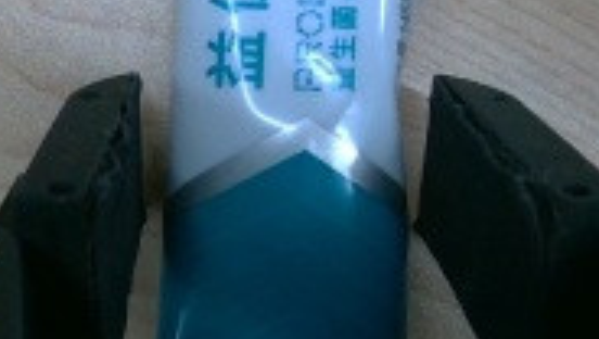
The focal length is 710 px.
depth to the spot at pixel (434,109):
4in.
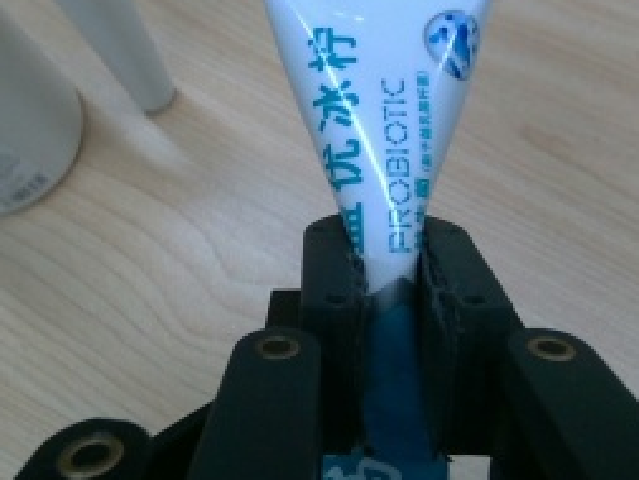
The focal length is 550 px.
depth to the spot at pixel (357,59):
3in.
